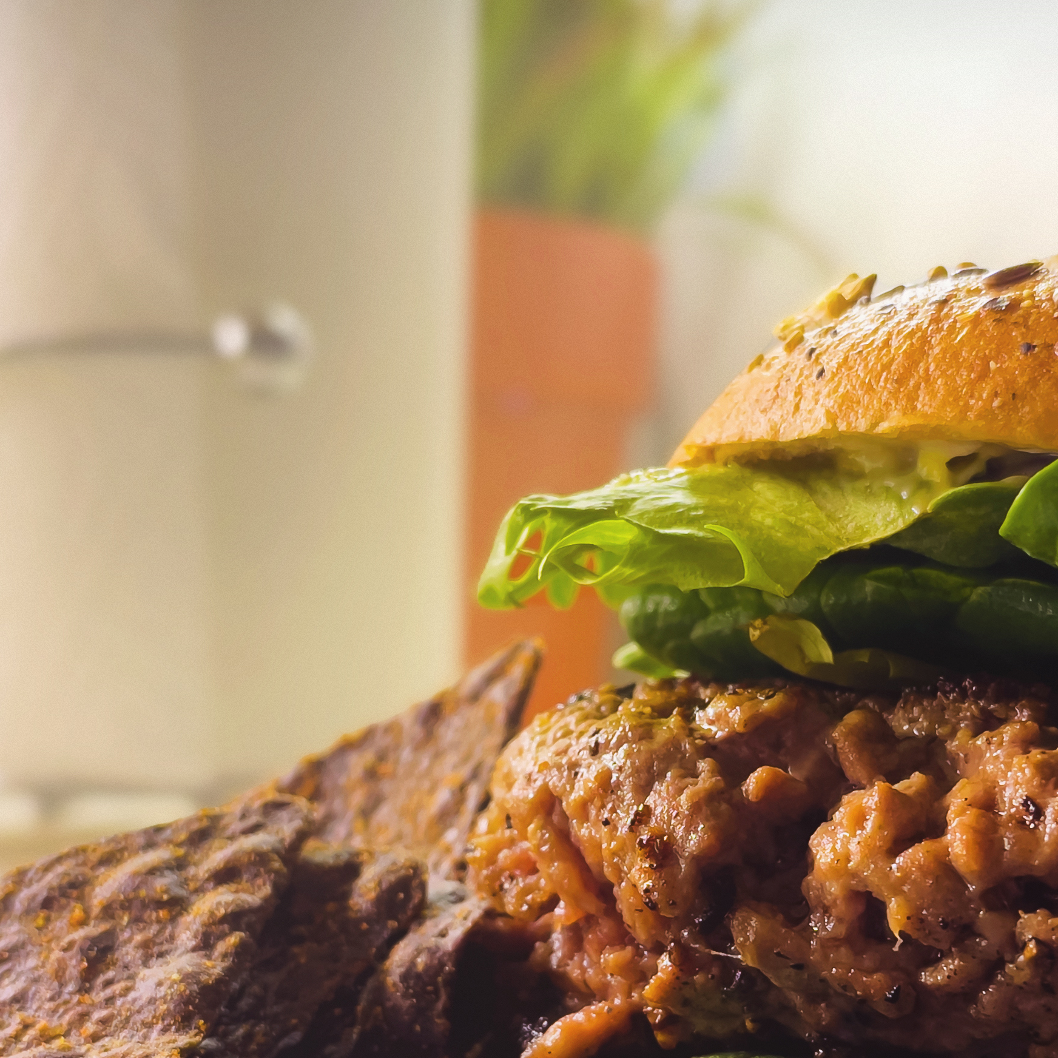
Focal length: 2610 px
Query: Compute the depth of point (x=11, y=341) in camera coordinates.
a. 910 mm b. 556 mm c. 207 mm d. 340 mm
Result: b
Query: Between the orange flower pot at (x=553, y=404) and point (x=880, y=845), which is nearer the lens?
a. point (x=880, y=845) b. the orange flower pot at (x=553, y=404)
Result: a
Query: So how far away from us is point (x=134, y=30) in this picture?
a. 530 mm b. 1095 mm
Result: a
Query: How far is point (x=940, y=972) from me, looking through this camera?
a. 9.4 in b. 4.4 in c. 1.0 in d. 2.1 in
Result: a
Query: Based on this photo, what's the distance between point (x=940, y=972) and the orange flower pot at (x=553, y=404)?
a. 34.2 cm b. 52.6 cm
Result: b
